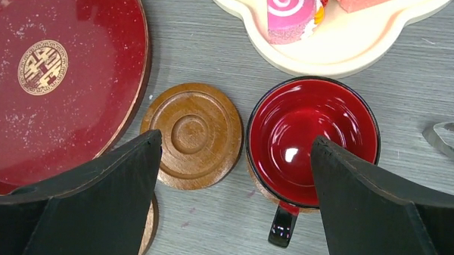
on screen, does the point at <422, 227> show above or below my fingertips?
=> below
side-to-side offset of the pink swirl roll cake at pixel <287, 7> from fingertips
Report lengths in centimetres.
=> right by 4.8 cm
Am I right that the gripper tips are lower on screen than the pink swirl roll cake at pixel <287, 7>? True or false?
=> true
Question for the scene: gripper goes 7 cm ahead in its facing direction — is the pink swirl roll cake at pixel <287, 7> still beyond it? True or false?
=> true
